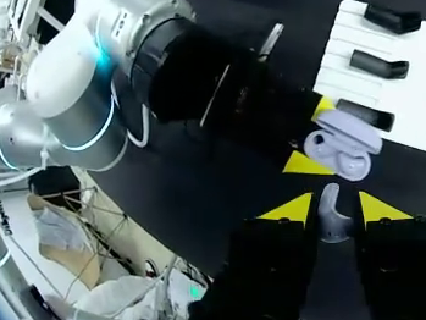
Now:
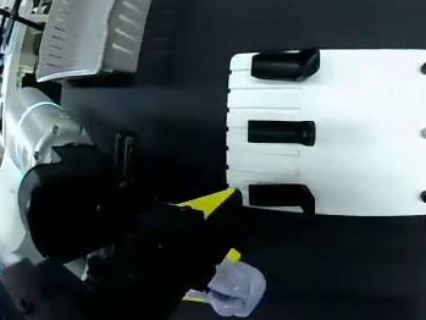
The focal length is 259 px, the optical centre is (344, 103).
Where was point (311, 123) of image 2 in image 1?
[406, 63]
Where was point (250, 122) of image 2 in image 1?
[356, 51]
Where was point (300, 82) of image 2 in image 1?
[397, 35]
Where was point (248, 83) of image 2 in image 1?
[352, 23]
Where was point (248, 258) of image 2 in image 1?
hidden
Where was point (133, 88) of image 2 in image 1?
[228, 0]
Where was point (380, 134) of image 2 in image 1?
out of view
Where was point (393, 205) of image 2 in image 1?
out of view
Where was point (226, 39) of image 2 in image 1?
out of view
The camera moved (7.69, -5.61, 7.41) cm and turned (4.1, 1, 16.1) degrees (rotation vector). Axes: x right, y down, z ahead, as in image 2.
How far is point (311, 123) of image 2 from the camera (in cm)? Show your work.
Match in image 1: (406, 63)
Lens distortion: small
Without the rotation = (406, 63) rotated by (-4.1, -1, -16.1) degrees = (390, 67)
Disparity in x = 390 - 311 = 79 px
Pixels from centre = 390 - 344 = 46 px
Depth = (focal length · move right - pixels from centre · move ahead) / disparity = (259 · 7.69 - 46 · 7.41) / 79 = (1991.71 - 340.86) / 79 = 1650.85 / 79 = 20.9 cm
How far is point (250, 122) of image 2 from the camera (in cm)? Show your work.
Match in image 1: (356, 51)
Lens distortion: too large to triangulate
Estimated depth ≈ 21.8 cm
